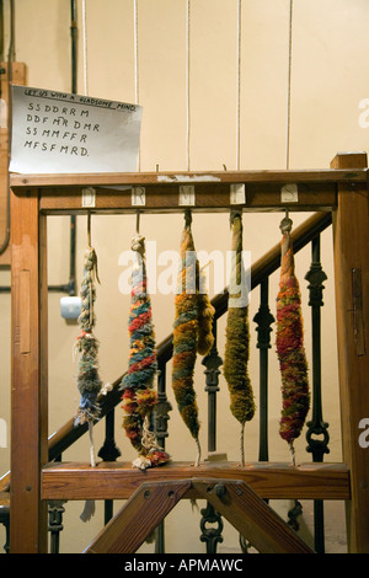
The actual length of the wooden ledge seen at (175, 471) is close to 2.2 ft.
The estimate for the length of the handwritten note is 1.0 ft.
Taking its longest dimension, the carved baluster seen at (317, 401) measures about 2.9 ft.
